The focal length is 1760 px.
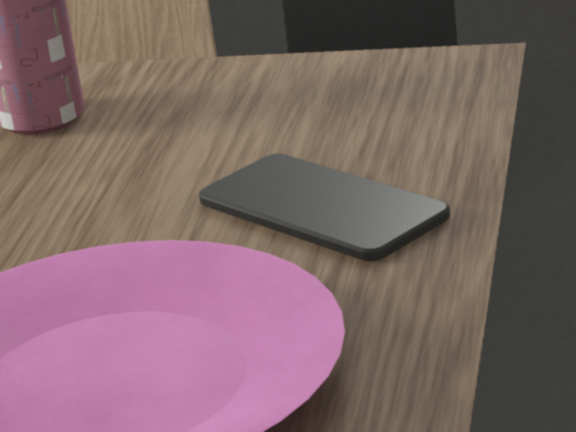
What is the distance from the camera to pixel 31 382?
94.9 cm

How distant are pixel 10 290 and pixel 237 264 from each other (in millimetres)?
133

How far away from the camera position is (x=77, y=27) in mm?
1487

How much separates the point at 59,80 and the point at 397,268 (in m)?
0.351

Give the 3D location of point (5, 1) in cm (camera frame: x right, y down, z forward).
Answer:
(-19.7, -15.0, 122.8)

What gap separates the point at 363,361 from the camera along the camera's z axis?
93.7cm

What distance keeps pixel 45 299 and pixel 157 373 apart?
0.358ft

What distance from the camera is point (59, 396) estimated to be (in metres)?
0.933

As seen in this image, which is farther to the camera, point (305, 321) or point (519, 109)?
point (519, 109)

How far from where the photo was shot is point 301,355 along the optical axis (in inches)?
36.30

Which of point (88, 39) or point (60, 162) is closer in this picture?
point (60, 162)

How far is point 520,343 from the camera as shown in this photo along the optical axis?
2555 mm

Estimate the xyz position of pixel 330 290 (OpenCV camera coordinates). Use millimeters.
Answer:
(25, 43, 1013)

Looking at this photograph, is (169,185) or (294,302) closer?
(294,302)

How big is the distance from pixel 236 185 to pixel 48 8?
8.33 inches

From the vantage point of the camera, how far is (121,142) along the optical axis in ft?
4.088

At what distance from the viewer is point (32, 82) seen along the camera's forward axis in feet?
4.115
